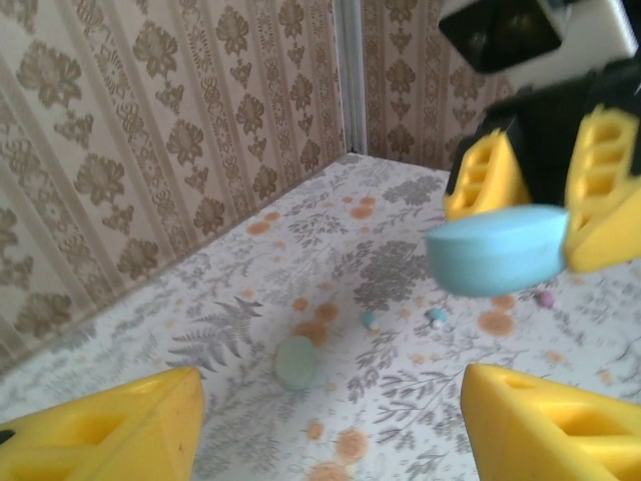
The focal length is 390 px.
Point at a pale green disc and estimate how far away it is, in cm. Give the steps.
Location: (296, 361)
Edges: (273, 362), (317, 362)
Span in pixels = 317 - 273 = 44 px
Physical span ≈ 5.0 cm
Depth = focal length · physical span / span in pixels = 390 · 5.0 / 44 = 44.3 cm
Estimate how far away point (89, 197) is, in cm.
52.6
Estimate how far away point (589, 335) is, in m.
0.426
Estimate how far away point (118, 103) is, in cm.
52.1
